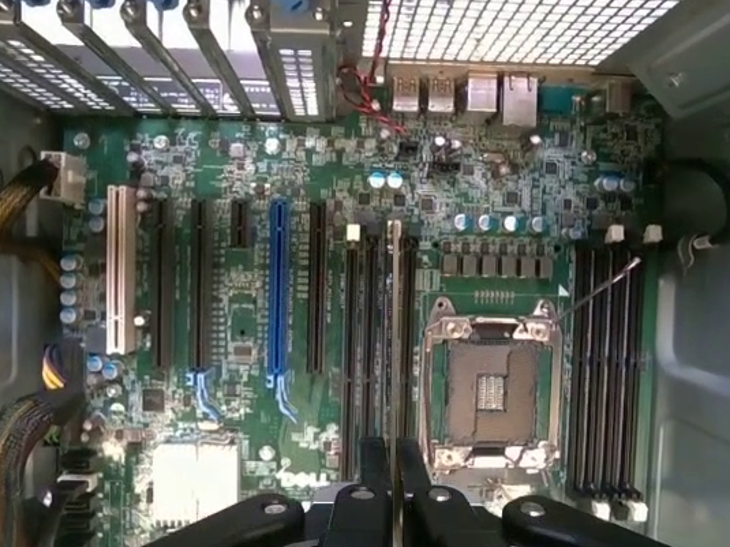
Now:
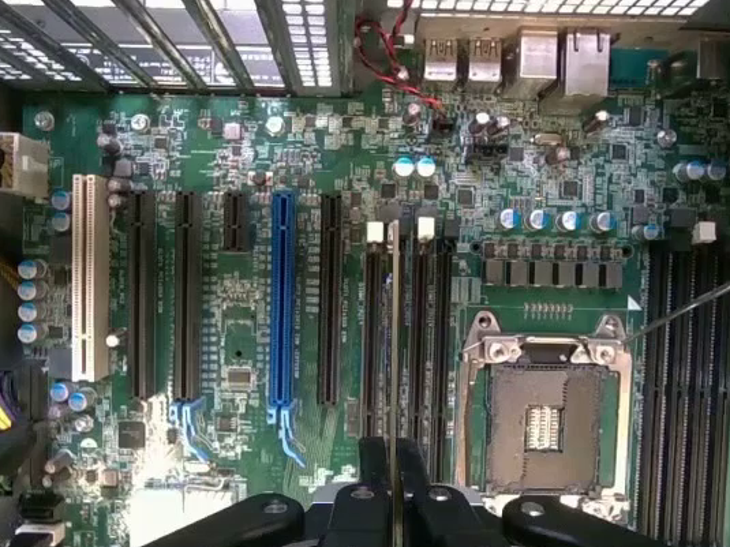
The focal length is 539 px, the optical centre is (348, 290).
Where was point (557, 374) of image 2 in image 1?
[501, 348]
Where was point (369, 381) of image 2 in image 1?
[349, 354]
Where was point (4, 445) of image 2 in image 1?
[63, 398]
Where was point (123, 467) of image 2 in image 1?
[146, 426]
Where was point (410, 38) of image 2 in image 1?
[380, 79]
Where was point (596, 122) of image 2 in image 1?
[531, 144]
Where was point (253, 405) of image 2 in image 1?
[254, 375]
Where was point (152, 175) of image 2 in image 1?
[170, 185]
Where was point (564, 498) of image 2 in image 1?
[508, 450]
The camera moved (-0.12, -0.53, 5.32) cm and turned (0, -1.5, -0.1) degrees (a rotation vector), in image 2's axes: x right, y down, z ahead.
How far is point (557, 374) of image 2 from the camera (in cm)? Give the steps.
Match in image 1: (501, 348)
Lens distortion: small
With the camera's turn undone = (501, 348) rotated by (0, 1.5, 0.1) degrees = (516, 349)
Disparity in x = 516 − 557 = -41 px
Pixels from centre = 516 − 348 = 168 px
Depth = (focal length × move right − pixels from centre × move ahead) ÷ disparity = (539 × (-0.12) − 168 × 5.32) ÷ (-41) = (-64.68 − 893.76) ÷ (-41) = -958.44 ÷ (-41) = 23.4 cm
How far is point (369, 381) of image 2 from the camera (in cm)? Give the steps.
Match in image 1: (349, 354)
Lens distortion: small
With the camera's turn undone = (349, 354) rotated by (0, 1.5, 0.1) degrees = (363, 354)
Disparity in y = 354 − 381 = -27 px
Pixels from centre = 354 − 290 = 64 px
Depth = (focal length × move down − pixels from centre × move ahead) ÷ disparity = (539 × (-0.53) − 64 × 5.32) ÷ (-27) = (-285.67 − 340.48) ÷ (-27) = -626.15 ÷ (-27) = 23.2 cm
